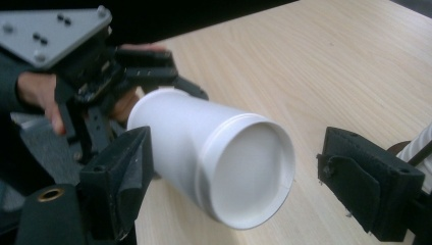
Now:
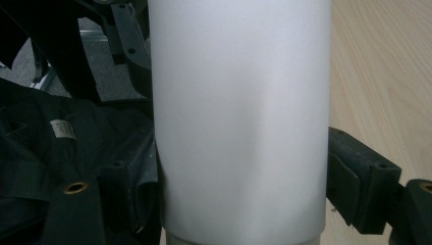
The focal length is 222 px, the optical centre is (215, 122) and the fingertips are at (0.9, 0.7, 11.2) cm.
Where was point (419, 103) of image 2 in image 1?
[310, 109]
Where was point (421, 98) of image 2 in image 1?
[310, 105]
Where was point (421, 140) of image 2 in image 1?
[318, 137]
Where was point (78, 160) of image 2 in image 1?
out of view
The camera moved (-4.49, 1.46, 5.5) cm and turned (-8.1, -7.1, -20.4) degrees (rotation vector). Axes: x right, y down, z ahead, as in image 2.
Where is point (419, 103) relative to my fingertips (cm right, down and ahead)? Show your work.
Same point in image 1: (310, 109)
Lens distortion: small
With the camera's turn undone = (310, 109) rotated by (8.1, 7.1, 20.4) degrees = (349, 118)
Shift in x = 349 − 419 = -70 px
Pixels from centre = 349 − 215 = 134 px
Depth = (focal length × move right − pixels from centre × move ahead) ÷ shift = (222 × (-4.49) − 134 × 5.5) ÷ (-70) = (-996.78 − 737) ÷ (-70) = -1733.78 ÷ (-70) = 24.8 cm
Right of the camera ≈ 23.0 cm
Down from the camera ≈ -2.1 cm
From the fingertips = (right, down, depth) − fingertips = (23.0, -2.1, 24.8) − (0.9, 0.7, 11.2) = (22.1, -2.8, 13.6) cm
Is that point where the fingertips would close? no
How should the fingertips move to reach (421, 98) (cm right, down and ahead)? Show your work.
Same point in image 1: (310, 105)
Lens distortion: small
With the camera's turn undone = (310, 105) rotated by (8.1, 7.1, 20.4) degrees = (351, 114)
Shift in x = 351 − 421 = -70 px
Pixels from centre = 351 − 215 = 136 px
Depth = (focal length × move right − pixels from centre × move ahead) ÷ shift = (222 × (-4.49) − 136 × 5.5) ÷ (-70) = (-996.78 − 748) ÷ (-70) = -1744.78 ÷ (-70) = 24.9 cm
Right of the camera ≈ 23.3 cm
Down from the camera ≈ -2.7 cm
From the fingertips = (right, down, depth) − fingertips = (23.3, -2.7, 24.9) − (0.9, 0.7, 11.2) = (22.4, -3.4, 13.7) cm
Is that point where the fingertips would close? no
